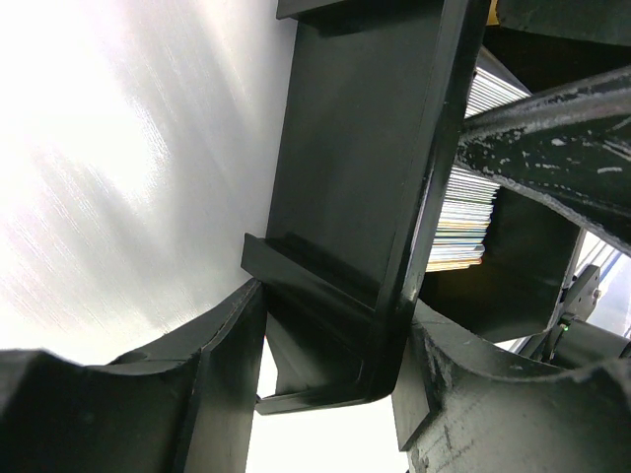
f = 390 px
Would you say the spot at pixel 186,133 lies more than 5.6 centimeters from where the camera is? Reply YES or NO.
YES

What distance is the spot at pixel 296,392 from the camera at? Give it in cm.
About 13.4 centimeters

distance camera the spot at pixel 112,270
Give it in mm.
About 124 millimeters

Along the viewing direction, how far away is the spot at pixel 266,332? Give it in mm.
About 148 millimeters

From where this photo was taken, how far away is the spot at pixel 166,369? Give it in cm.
About 6.2 centimeters

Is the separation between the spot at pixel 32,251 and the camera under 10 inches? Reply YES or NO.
YES

